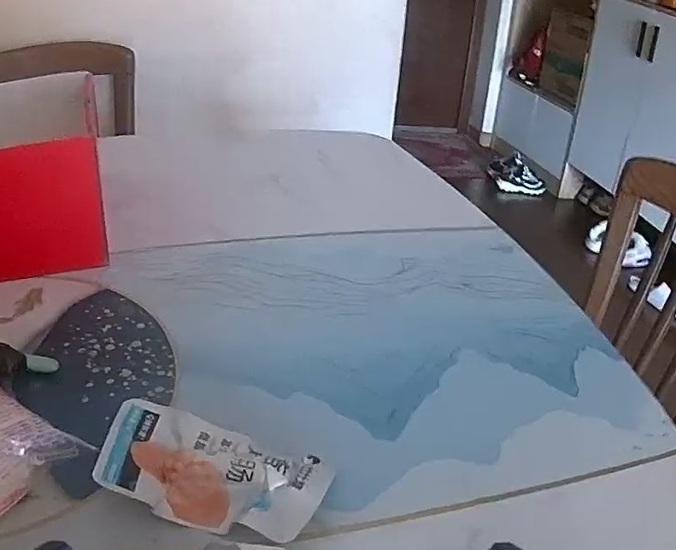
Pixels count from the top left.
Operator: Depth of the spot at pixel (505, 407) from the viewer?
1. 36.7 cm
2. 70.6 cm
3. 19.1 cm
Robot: 1
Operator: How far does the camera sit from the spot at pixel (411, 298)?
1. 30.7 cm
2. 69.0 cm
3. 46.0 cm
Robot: 3
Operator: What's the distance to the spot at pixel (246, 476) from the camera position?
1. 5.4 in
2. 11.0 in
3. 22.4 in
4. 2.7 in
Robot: 2
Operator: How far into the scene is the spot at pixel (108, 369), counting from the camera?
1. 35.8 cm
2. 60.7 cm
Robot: 1
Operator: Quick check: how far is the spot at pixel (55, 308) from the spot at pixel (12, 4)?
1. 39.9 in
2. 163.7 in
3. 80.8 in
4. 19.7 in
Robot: 1
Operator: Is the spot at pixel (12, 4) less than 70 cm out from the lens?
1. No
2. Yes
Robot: 1
